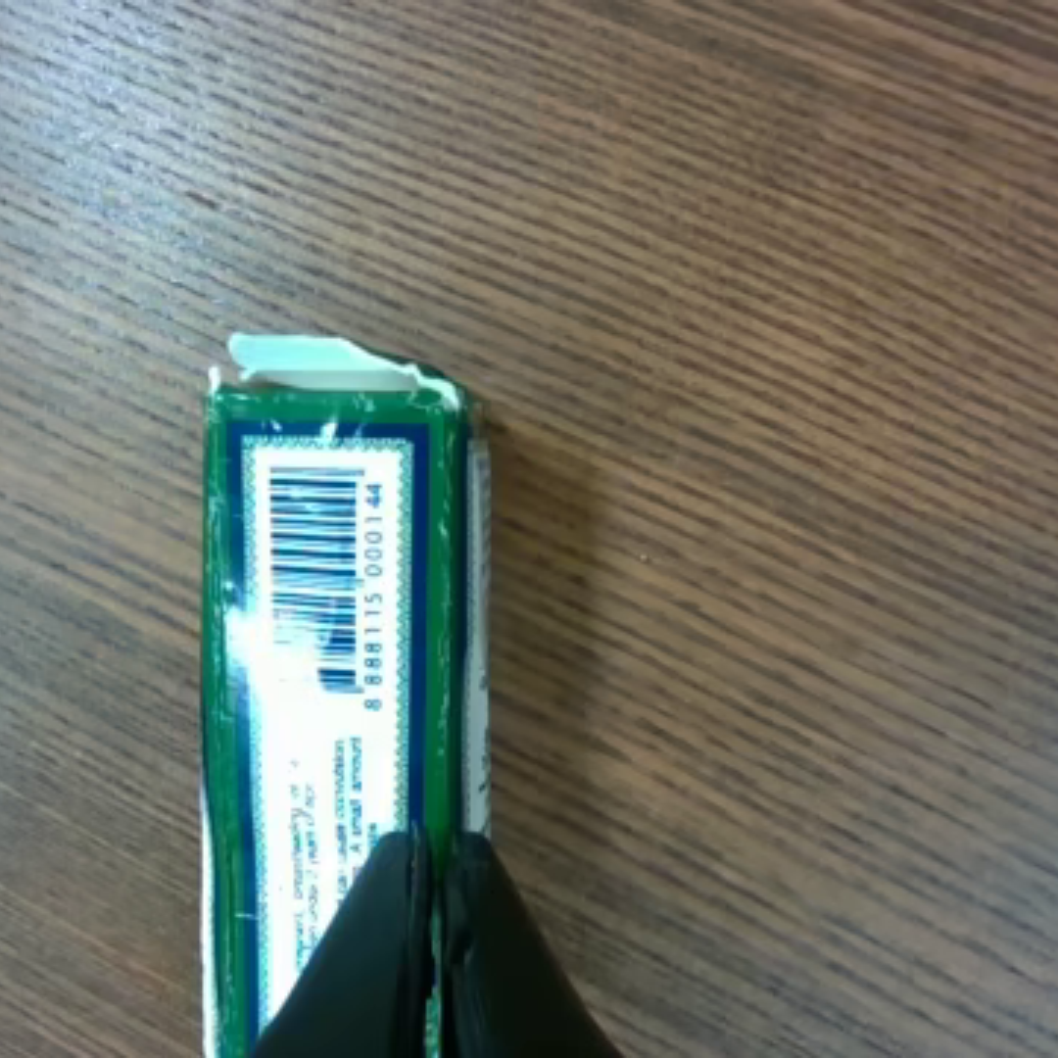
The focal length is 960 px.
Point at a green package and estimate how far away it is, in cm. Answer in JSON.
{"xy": [348, 456], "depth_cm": 9.6}
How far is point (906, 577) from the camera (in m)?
0.120
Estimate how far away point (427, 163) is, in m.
0.126
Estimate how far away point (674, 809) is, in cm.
12.7
